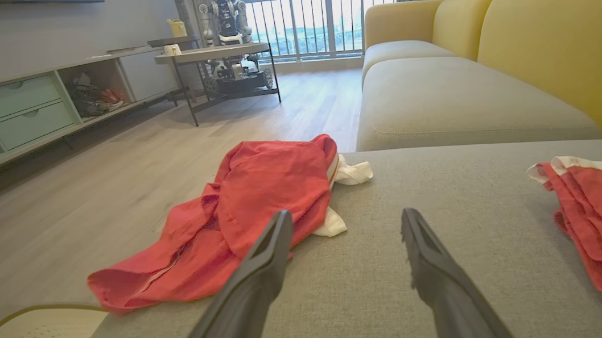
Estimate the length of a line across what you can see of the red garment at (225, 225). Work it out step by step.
Real size ~ 28.3 cm
Edge pixels: (114, 312), (334, 142)
Apparent size = sqrt((334 - 114)**2 + (312 - 142)**2) = 278 px
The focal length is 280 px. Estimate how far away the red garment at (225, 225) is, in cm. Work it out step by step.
Distance = focal length * real size / apparent size = 280 * 28.3 / 278 = 28.5 cm
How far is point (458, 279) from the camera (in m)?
0.07
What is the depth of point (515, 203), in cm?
30.0
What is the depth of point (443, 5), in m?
1.96
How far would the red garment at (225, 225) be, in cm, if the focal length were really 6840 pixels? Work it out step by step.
Distance = focal length * real size / apparent size = 6840 * 28.3 / 278 = 696.3 cm
